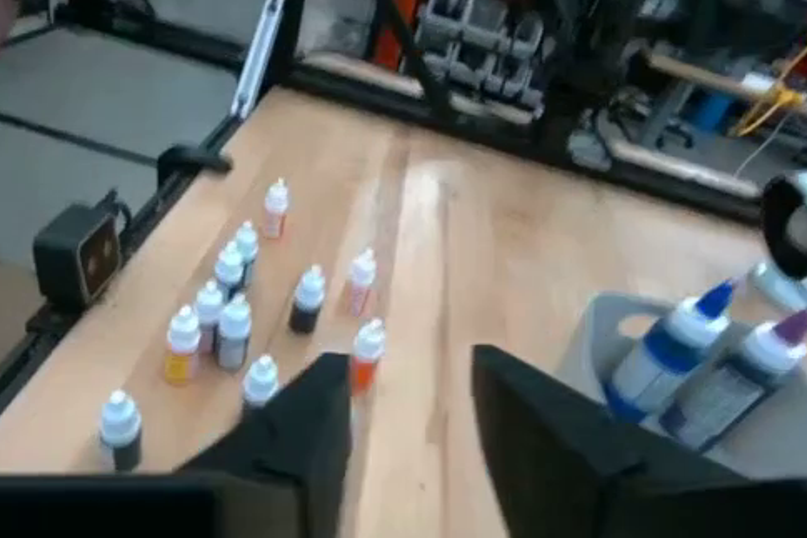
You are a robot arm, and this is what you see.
<question>Does the left side of the frame lie nearer to the purple-capped bottle near [719, 397] than the right side does?</question>
<answer>no</answer>
<question>To move the purple-capped bottle near [719, 397] toward the middle of the image, do I slide it left or right?</question>
<answer>left</answer>
